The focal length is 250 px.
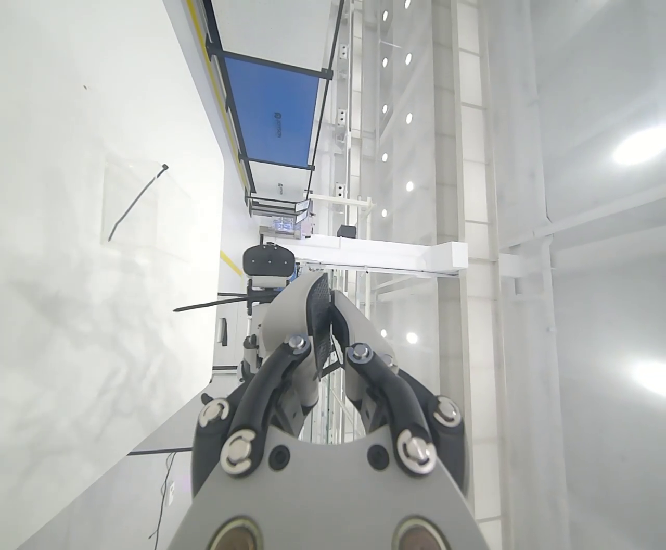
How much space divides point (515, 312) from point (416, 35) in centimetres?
475.7

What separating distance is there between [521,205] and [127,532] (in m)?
4.10

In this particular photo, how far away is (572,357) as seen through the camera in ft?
6.76

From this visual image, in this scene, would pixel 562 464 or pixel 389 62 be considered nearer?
pixel 562 464

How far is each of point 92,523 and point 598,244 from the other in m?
3.47

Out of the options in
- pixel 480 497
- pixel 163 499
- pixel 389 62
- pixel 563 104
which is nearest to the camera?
pixel 163 499

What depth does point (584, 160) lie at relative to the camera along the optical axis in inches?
78.04

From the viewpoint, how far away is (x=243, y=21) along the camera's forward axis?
1477mm

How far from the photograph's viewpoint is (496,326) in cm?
291.1

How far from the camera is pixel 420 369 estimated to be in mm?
3868

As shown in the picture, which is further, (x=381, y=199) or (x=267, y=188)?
(x=381, y=199)

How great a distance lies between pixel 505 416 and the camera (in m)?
2.82

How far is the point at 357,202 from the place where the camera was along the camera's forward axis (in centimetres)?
500.8

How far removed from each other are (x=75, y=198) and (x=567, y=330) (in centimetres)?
311.5

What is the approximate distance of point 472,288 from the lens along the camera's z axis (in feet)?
9.63

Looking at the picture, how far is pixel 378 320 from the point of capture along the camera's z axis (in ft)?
16.56

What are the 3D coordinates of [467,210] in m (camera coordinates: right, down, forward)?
(1.791, -1.035, 3.015)

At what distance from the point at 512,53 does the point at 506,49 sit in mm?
144

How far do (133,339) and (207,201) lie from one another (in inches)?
13.41

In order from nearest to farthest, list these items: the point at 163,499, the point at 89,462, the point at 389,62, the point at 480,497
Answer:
1. the point at 89,462
2. the point at 163,499
3. the point at 480,497
4. the point at 389,62

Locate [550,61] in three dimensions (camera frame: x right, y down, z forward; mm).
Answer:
(2241, -2324, 2229)

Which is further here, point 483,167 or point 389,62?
point 389,62

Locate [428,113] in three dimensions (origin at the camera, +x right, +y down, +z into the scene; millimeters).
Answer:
(1612, -2845, 3736)
